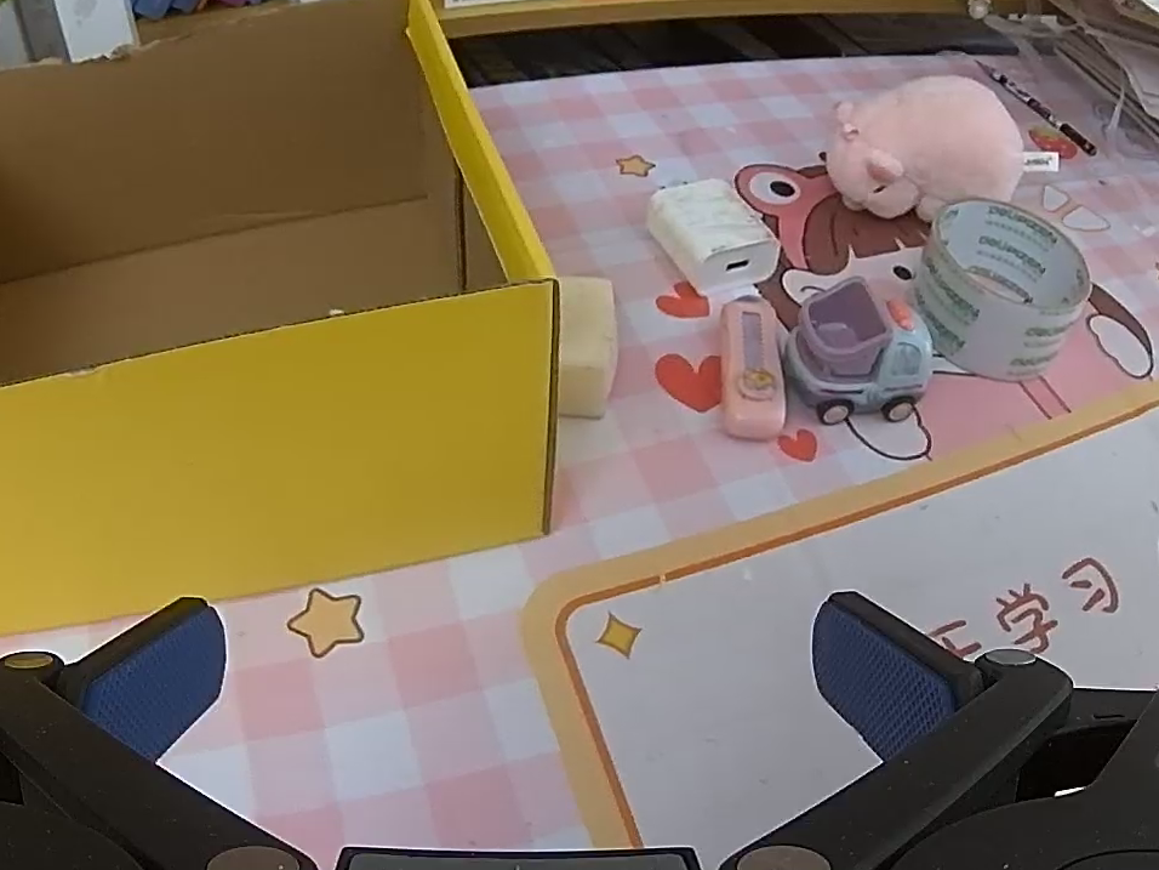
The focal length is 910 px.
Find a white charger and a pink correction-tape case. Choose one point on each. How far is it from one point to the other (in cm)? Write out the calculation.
White charger: pixel (708, 237), depth ≈ 39.4 cm
Pink correction-tape case: pixel (751, 368), depth ≈ 35.3 cm
Gap across the image ≈ 6.0 cm
Depth gap = 39.4 − 35.3 = 4.1 cm
Total distance = √(gap across the image² + depth gap²) = √(6.0² + 4.1²) = 7.3 cm
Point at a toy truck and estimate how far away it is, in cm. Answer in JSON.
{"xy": [860, 356], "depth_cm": 33.1}
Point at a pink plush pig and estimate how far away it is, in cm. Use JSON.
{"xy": [932, 146], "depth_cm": 40.7}
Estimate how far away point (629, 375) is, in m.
0.371
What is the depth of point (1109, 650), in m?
0.276
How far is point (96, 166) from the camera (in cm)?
38.3
